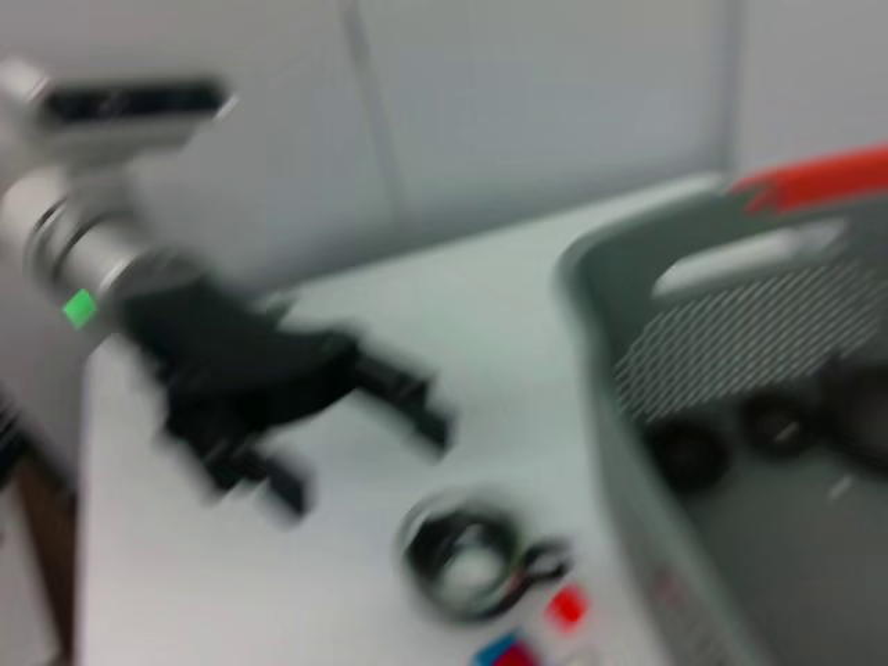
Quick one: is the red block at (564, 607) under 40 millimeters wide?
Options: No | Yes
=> Yes
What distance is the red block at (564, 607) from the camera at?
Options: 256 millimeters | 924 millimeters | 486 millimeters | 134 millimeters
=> 486 millimeters
